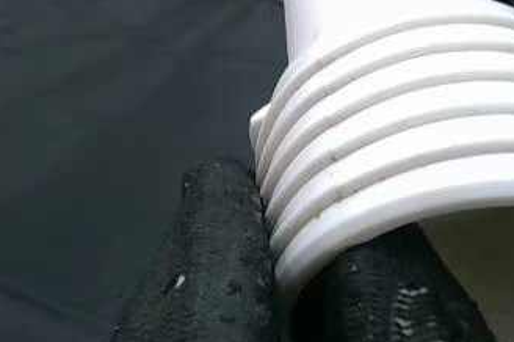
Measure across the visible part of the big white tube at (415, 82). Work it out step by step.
True span ≈ 3.8 cm
Edges: (271, 199), (508, 8)
Span in the image = √((508 − 271)² + (199 − 8)²) = 304 px
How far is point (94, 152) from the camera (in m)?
0.35
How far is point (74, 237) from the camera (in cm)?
28.7
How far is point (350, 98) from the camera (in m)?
0.07
